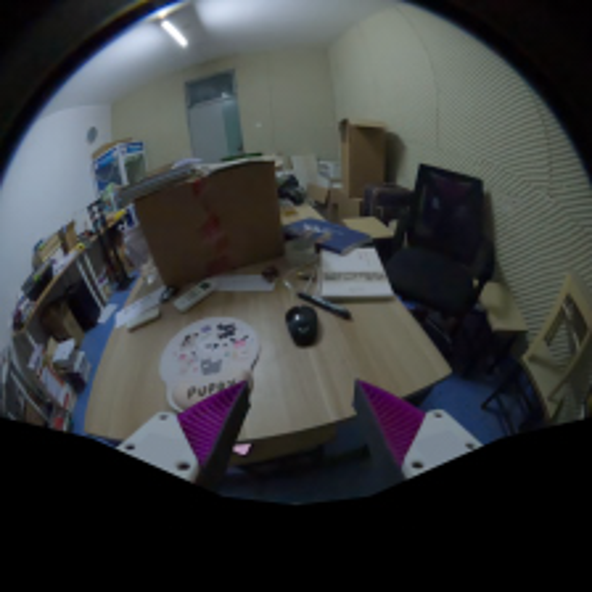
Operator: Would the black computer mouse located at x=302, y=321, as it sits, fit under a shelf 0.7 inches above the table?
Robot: no
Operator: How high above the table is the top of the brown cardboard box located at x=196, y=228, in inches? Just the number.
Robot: 11.7
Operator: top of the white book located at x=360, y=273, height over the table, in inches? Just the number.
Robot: 0.7
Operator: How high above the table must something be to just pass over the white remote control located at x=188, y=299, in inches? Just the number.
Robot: 0.7
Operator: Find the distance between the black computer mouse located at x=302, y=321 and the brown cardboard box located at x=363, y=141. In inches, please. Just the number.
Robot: 81.9
